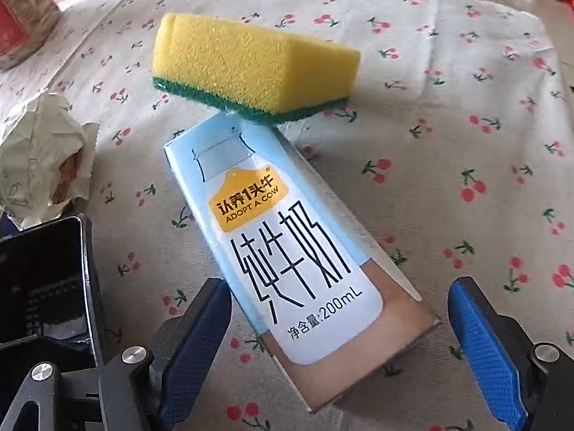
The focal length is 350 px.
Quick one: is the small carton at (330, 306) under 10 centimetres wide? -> yes
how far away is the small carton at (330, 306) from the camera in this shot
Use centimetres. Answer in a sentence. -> The camera is separated from the small carton at (330, 306) by 10.0 centimetres.
